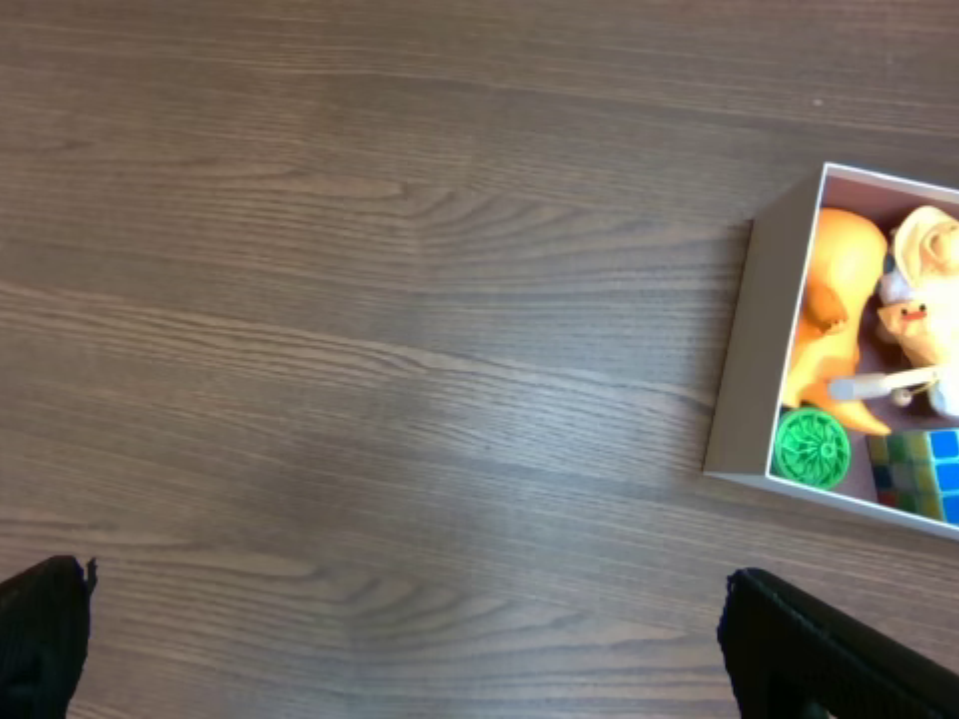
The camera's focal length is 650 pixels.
(1) For alignment with the green round disc at pixel [814, 446], would you move the gripper left or right?
Solution: right
(2) Camera distance of the orange toy at pixel [850, 246] (centimeters)?
Solution: 40.0
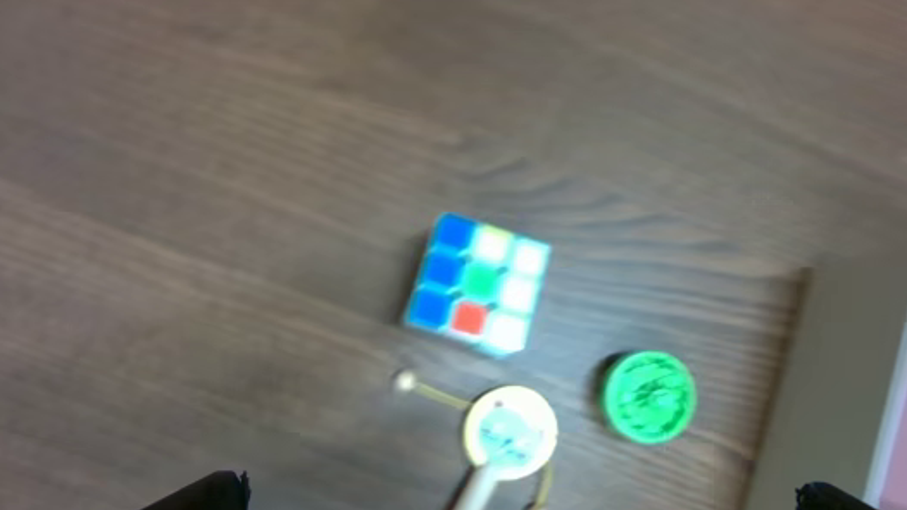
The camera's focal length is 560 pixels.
(3) For alignment with the green round disc at pixel [649, 398], would you move the gripper left or right?
Solution: right
(4) Camera distance of the green round disc at pixel [649, 398] (centimeters)?
Solution: 31.6
